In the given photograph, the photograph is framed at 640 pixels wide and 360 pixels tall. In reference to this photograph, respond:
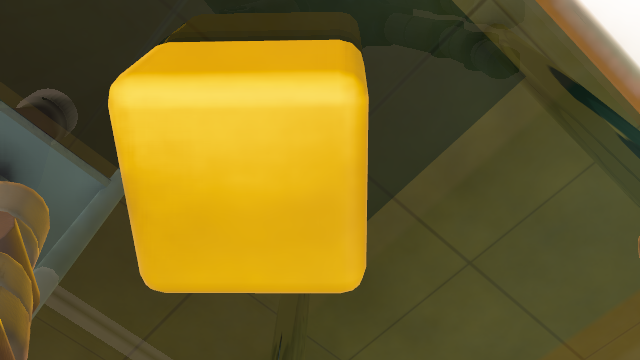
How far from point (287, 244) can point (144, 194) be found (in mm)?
42

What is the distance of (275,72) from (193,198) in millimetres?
42

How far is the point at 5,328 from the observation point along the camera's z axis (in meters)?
0.09

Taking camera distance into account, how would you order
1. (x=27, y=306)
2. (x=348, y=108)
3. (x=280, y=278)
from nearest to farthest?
(x=27, y=306) < (x=348, y=108) < (x=280, y=278)

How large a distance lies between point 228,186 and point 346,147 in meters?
0.03

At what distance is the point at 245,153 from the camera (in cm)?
15.4

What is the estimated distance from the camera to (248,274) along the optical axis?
17.1cm

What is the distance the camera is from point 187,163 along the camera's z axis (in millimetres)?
156

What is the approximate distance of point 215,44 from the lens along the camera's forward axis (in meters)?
0.18

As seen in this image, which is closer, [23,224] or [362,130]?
[23,224]

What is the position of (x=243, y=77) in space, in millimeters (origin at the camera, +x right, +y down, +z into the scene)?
(-20, -26, 149)

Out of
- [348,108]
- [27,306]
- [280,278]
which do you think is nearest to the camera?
[27,306]

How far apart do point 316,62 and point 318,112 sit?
0.02m

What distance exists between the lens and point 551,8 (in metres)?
0.16

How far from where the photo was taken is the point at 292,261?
168mm

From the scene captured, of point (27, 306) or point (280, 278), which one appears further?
point (280, 278)

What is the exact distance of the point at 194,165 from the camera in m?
0.16

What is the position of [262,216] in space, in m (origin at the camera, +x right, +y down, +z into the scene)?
(-0.016, 0.010, 0.162)

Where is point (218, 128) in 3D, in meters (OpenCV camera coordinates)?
(-0.026, -0.013, 0.151)

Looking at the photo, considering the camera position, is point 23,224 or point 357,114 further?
point 357,114

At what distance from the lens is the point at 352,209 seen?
161mm

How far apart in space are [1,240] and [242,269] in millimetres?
75
